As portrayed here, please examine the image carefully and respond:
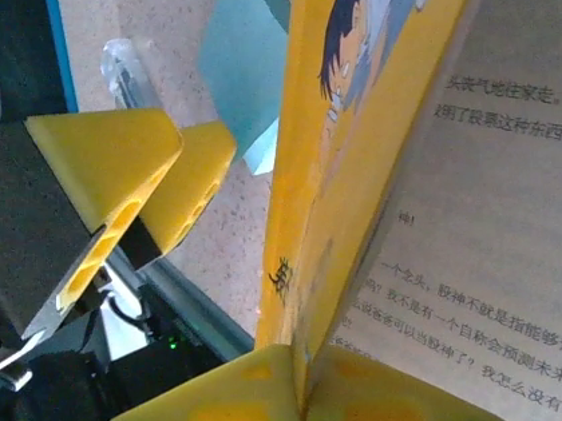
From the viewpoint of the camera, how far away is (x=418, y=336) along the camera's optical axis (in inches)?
8.65

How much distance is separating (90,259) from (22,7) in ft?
1.770

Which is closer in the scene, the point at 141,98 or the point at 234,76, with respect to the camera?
the point at 234,76

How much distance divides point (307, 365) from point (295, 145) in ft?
0.383

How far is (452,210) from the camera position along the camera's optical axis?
18.4 centimetres

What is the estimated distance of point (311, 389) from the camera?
0.073 m

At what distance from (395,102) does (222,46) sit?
0.200 metres

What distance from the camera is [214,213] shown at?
34.8 centimetres

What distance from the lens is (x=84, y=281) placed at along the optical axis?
6.24 inches

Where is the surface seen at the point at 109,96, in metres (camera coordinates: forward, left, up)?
(0.467, 0.154, 0.102)

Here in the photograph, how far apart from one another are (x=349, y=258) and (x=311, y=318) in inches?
0.53

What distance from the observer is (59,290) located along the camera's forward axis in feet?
0.475

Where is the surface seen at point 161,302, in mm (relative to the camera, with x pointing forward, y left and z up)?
(486, 109, -83)

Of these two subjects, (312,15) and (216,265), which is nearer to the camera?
(312,15)

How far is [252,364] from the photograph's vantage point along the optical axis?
83 millimetres

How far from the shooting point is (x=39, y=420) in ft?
1.204

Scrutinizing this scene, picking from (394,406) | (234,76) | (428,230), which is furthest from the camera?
(234,76)

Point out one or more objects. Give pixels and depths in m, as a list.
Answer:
- printed page (549, 187): 0.152 m
